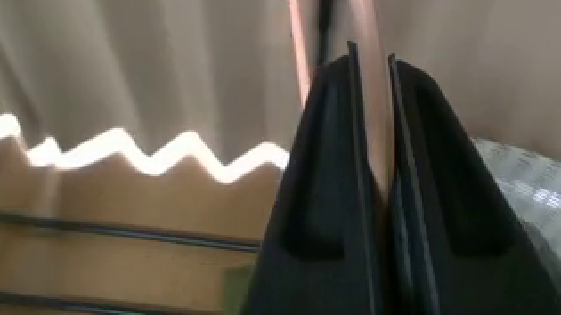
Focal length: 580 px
### Can you tell how far pixel 65,173 is from the camera? Report lengths in metres.
approximately 1.27 m

### Can you tell how far pixel 235,205 is from the camera? Report lengths in metres.
approximately 1.22 m

### Can you tell how far pixel 396,45 is from the camera? Report lengths in metres.
approximately 0.97 m

### Can you tell how far pixel 98,123 is from the camera? Report lengths in metres.
approximately 1.26 m

### Can you tell how far pixel 287,82 is from the camera? Report lengths in metres.
approximately 1.09 m

### Can you tell how far pixel 264,148 is from the camera? Report lengths in metres.
approximately 1.28 m

### Pixel 264,148 to pixel 396,45, how far? Report lengths in metres.
approximately 0.42 m

### How much is the distance from pixel 287,82 to pixel 235,205? Report lengths in metres.
approximately 0.29 m

